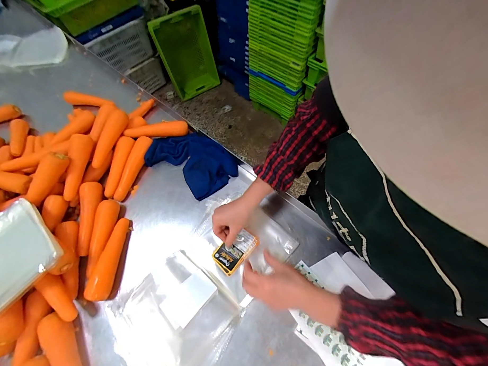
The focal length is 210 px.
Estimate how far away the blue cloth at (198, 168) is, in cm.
63.4
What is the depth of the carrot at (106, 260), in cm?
51.0
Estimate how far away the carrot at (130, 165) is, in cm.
62.0
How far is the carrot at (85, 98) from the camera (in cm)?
76.9
